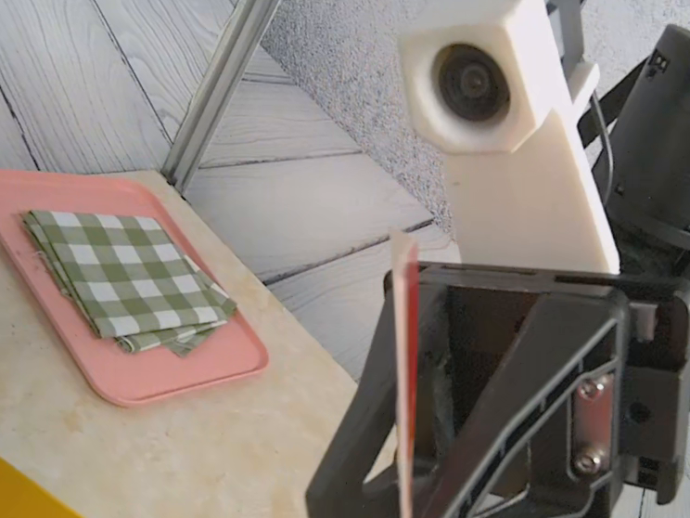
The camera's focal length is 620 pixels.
1. With fingers that open to 10cm, is the green-white checked cloth at (146,300) too wide for the gripper to close around it?
Yes
2. If we moved the green-white checked cloth at (146,300) instead of the camera, which way sideways would it need to go to be horizontally centred in the photo?
right
